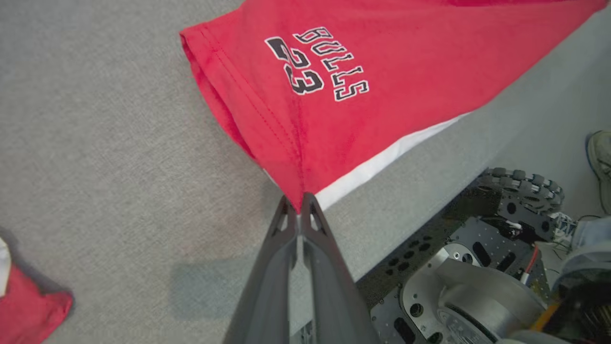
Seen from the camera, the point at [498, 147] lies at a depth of 0.246m.
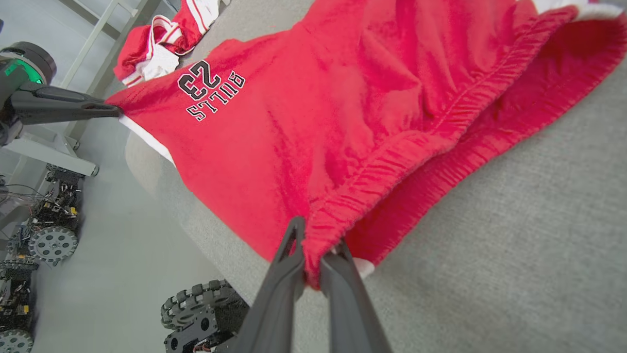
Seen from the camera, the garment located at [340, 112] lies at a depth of 0.189m.
